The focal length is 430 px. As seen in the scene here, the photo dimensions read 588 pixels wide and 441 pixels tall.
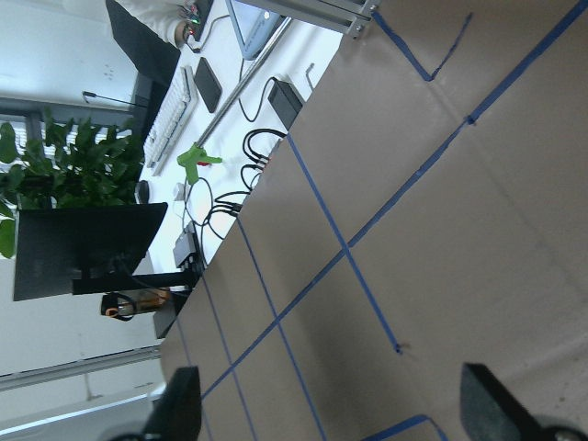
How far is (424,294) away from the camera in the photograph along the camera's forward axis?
51.8 cm

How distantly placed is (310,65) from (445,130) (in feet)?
1.27

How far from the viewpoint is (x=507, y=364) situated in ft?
1.44

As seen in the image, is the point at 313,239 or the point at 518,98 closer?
the point at 518,98

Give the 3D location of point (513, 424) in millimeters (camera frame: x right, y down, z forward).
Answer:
(56, 52, 109)

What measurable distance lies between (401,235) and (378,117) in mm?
161

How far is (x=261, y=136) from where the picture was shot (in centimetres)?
90.6

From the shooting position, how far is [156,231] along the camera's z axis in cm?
110.9

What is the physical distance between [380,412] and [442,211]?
294 millimetres

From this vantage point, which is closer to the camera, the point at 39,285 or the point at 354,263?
the point at 354,263

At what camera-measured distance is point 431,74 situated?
49.9 centimetres

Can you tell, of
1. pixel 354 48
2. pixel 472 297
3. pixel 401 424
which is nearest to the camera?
pixel 472 297

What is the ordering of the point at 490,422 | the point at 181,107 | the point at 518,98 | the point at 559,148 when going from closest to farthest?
the point at 490,422, the point at 559,148, the point at 518,98, the point at 181,107

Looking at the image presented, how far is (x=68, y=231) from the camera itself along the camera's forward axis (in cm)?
97.5

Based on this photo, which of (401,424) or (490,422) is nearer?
(490,422)

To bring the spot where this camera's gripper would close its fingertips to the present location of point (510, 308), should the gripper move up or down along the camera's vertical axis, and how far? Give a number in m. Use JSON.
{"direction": "down", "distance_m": 0.032}

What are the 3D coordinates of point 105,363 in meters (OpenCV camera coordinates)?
(-0.588, 0.440, 1.315)

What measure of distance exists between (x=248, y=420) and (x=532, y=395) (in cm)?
63.1

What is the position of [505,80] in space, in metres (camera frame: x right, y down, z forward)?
(0.211, -0.141, 0.429)

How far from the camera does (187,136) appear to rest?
1288mm

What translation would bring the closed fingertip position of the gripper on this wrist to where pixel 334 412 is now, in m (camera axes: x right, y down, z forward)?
(0.049, 0.241, 0.506)

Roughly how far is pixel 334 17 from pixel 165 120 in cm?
94.7

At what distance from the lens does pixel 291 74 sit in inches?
33.36

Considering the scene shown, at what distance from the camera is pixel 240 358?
3.008ft

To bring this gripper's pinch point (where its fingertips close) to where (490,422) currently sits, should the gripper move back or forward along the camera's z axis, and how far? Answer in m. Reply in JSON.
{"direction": "back", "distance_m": 0.038}

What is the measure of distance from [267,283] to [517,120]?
0.52 m

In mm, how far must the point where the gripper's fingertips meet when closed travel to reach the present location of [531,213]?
339
